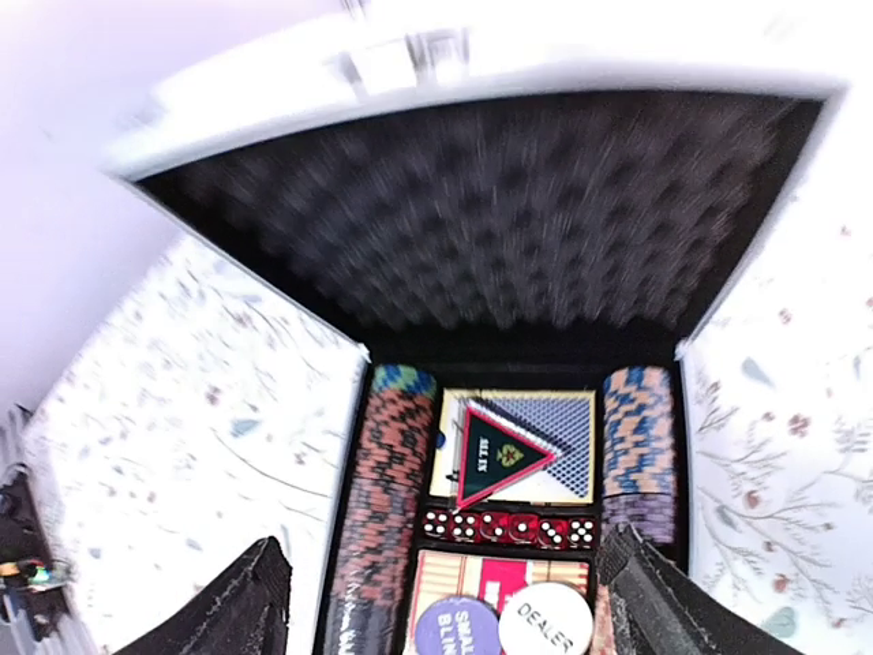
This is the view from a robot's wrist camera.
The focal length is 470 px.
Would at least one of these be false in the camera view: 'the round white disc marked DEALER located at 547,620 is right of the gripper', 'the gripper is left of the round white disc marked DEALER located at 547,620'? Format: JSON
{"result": "no"}
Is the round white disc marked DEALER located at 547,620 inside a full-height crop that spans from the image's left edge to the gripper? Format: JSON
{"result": "no"}
